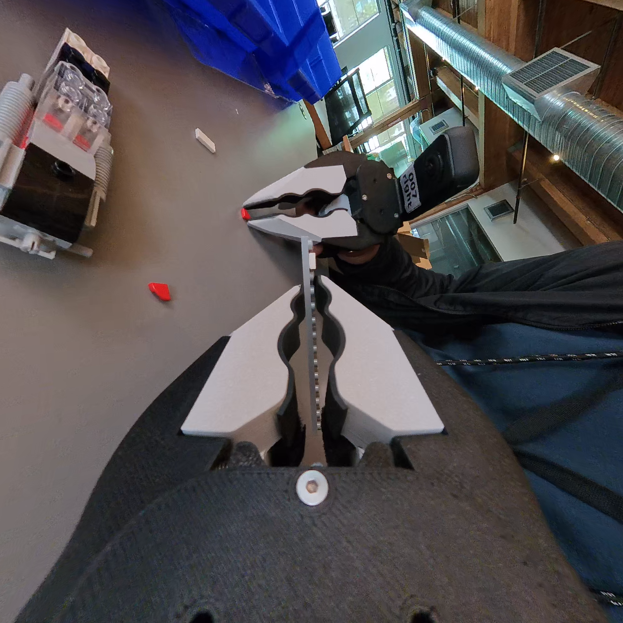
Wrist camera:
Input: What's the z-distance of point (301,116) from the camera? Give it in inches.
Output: About 22.2 in.
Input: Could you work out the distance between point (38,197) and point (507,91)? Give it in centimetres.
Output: About 420.8 cm.
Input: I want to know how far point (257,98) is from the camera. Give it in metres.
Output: About 0.339 m.
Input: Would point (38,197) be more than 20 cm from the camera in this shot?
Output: No.
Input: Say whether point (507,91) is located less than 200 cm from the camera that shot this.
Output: No.
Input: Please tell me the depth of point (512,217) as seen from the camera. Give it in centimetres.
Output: About 449.5 cm.
